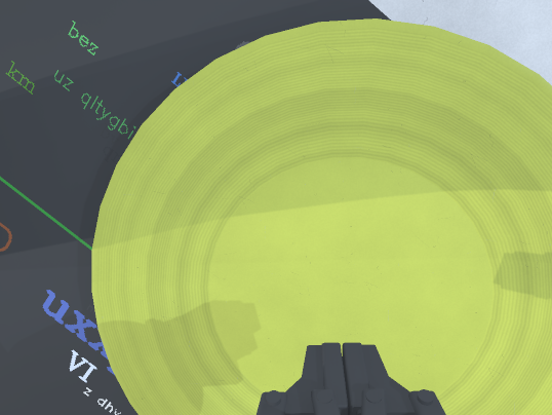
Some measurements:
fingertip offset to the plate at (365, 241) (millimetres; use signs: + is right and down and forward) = +17, -14, +64
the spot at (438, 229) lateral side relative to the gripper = right
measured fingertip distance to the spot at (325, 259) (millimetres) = 63
